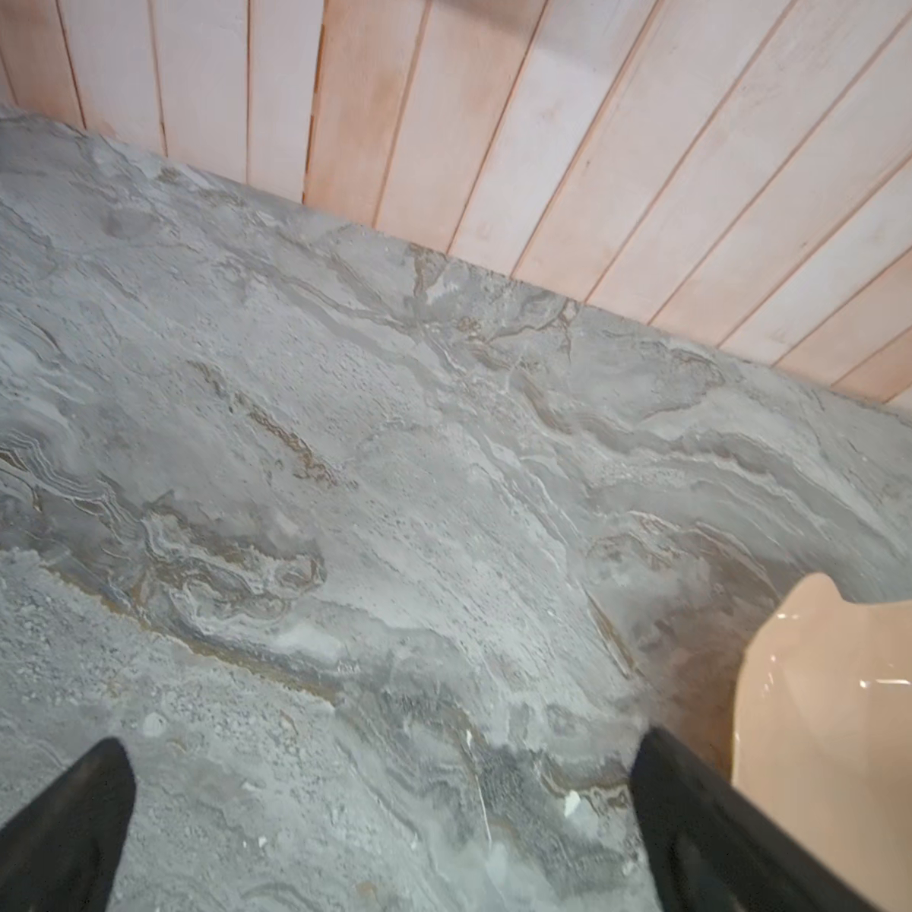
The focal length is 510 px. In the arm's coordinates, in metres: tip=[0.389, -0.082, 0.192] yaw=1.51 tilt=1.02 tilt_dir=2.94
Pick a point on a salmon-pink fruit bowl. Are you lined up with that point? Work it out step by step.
Salmon-pink fruit bowl: at (891, 751)
Spot straight below the gripper: (290, 786)
Offset right in the picture ≈ 0.357 m
Offset up in the picture ≈ 0.015 m
Picture right, in the arm's axes = (cos(yaw), sin(yaw)) = (cos(1.51), sin(1.51)) = (0.061, 0.998)
Picture up, in the arm's axes = (-sin(yaw), cos(yaw)) = (-0.998, 0.061)
Move = offset right * picture right + offset up * picture up = 0.357 * (0.061, 0.998) + 0.015 * (-0.998, 0.061) = (0.007, 0.357) m
Goal = tip + move = (0.389, -0.082) + (0.007, 0.357) = (0.396, 0.275) m
Distance to move = sqrt(0.007^2 + 0.357^2) = 0.357 m
Lined up (within 0.02 m)? 0.357 >= 0.02, so no
